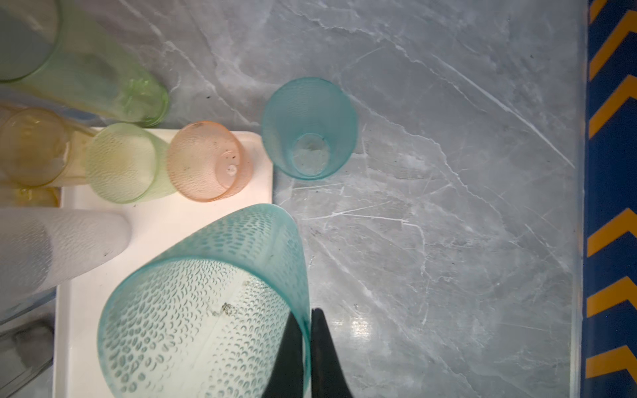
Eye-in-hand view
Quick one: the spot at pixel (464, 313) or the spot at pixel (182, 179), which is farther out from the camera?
The spot at pixel (464, 313).
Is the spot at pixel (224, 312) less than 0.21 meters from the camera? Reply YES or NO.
YES.
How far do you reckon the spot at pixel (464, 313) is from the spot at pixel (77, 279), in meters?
0.509 meters.
